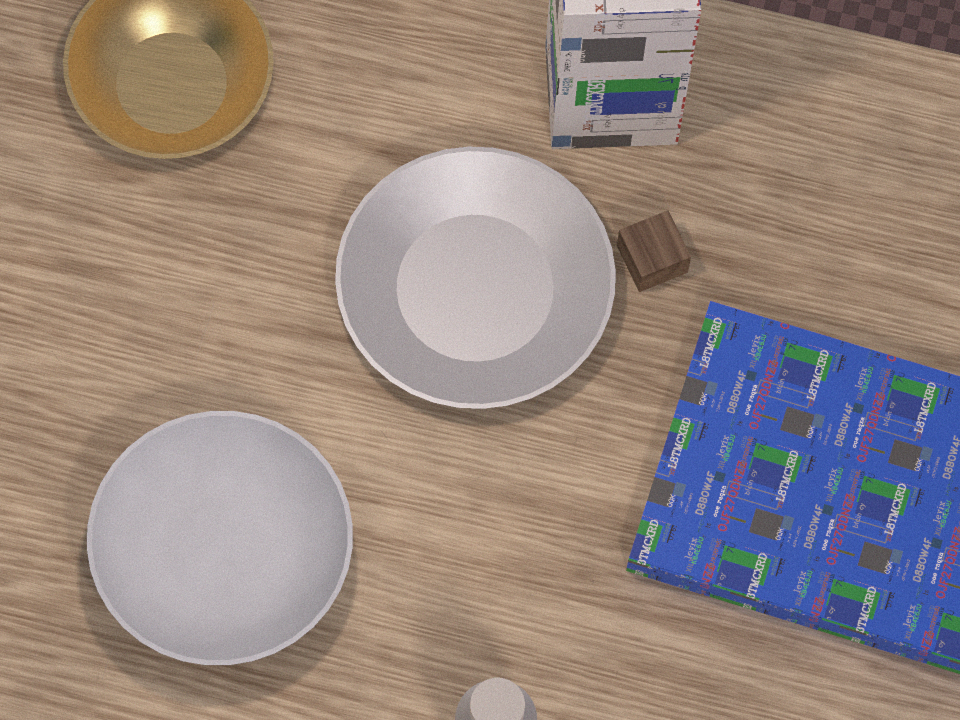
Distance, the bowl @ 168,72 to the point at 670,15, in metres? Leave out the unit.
0.3
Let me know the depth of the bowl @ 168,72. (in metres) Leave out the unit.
2.2
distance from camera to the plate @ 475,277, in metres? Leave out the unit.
2.2
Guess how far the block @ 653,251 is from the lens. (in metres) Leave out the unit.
2.2
